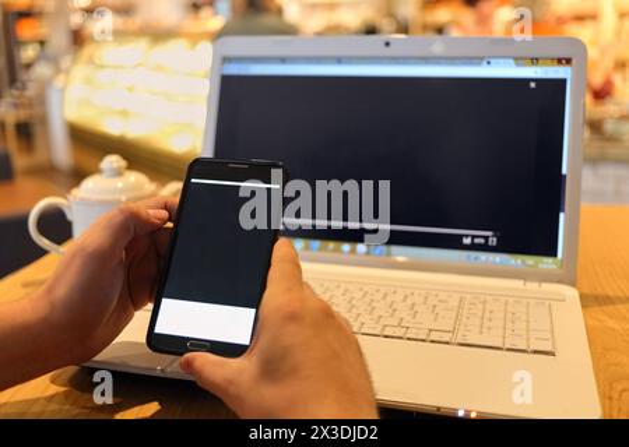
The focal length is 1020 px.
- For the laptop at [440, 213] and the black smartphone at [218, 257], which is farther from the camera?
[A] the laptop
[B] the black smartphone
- A
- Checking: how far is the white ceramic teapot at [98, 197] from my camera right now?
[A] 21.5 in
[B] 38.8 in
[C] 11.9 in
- B
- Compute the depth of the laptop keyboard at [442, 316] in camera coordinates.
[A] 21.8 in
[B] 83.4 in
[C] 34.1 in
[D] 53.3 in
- C
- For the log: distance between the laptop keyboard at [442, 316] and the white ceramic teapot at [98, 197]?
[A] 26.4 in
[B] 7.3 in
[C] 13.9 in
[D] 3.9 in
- C
